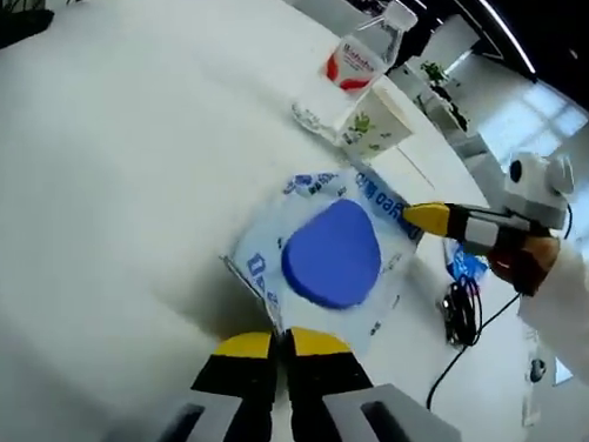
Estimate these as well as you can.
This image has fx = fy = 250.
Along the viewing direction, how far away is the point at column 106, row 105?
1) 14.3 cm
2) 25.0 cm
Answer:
1
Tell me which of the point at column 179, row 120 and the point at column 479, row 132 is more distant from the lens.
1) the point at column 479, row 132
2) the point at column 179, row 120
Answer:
1
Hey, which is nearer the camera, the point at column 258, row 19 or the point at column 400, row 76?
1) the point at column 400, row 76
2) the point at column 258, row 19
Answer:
2
